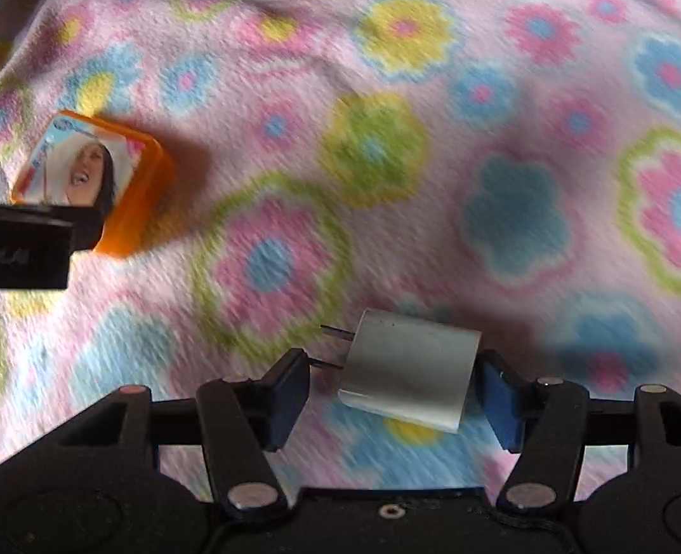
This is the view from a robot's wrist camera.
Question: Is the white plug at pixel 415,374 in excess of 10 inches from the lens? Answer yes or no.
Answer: no

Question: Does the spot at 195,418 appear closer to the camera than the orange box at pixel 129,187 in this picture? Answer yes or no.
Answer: yes

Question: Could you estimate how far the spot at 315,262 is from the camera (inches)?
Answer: 7.4 inches

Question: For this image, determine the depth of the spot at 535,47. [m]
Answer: 0.195 meters

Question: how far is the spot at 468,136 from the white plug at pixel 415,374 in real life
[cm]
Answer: 11.4 centimeters

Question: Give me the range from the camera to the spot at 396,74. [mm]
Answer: 206 millimeters

